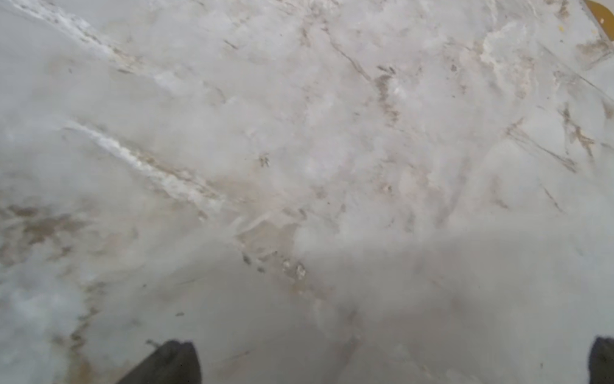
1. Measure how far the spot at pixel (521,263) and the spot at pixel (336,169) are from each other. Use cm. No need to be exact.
9
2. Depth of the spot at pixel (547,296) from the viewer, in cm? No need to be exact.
16
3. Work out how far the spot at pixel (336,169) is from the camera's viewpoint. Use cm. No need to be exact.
18
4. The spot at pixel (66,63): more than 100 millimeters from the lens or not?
yes
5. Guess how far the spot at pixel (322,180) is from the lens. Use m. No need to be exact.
0.18
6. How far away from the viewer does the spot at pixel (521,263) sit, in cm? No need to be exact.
17
